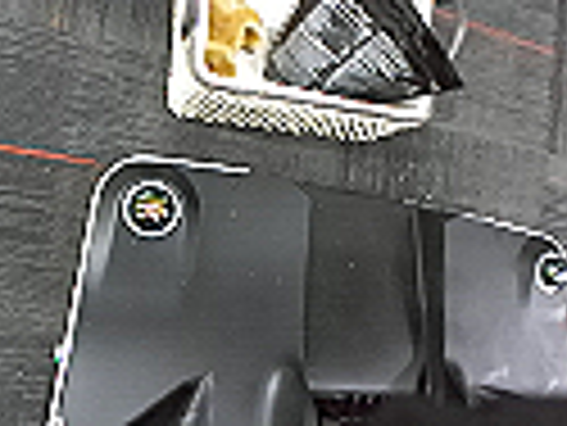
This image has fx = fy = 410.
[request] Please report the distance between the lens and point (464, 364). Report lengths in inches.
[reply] Close to 20.3in.
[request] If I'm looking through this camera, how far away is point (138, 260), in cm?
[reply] Around 38.5cm.
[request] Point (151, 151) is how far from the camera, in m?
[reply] About 0.663m from the camera.
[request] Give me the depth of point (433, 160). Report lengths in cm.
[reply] About 88.0cm from the camera.
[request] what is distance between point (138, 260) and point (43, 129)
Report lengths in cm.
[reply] Just about 35.8cm.
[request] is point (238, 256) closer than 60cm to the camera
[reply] yes
